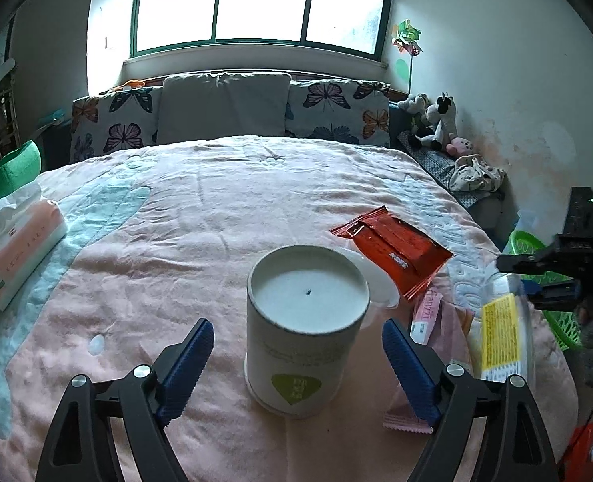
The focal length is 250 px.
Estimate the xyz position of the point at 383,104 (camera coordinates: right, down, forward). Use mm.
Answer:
(445, -713, 1081)

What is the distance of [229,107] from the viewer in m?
0.925

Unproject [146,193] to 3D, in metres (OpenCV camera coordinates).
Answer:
(-0.211, -0.069, 0.299)

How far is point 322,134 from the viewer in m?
1.063

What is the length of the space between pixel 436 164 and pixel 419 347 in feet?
4.153

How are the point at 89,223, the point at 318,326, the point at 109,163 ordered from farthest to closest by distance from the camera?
1. the point at 109,163
2. the point at 89,223
3. the point at 318,326

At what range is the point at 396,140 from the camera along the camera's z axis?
1.281 m

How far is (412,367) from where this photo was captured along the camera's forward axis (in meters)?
0.075

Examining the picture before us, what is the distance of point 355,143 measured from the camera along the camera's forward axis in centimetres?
111.0

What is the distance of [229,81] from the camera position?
89.1cm

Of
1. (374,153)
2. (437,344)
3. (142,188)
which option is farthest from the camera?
(374,153)

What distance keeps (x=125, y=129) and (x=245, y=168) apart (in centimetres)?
90.6

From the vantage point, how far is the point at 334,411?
13.1 cm

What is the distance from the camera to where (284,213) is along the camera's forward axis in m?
0.288

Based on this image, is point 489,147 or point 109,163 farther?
point 489,147

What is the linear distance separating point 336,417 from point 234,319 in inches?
4.09

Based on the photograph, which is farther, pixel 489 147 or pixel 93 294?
pixel 489 147

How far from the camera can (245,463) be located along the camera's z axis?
0.324 ft

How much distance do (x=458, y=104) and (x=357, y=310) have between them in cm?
154.1

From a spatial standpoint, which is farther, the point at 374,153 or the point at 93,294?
the point at 374,153

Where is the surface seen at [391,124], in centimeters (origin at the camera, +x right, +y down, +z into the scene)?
(54.1, -67.3, 122.3)

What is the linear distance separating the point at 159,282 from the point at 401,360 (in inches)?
7.81

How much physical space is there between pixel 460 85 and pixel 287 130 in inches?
41.85
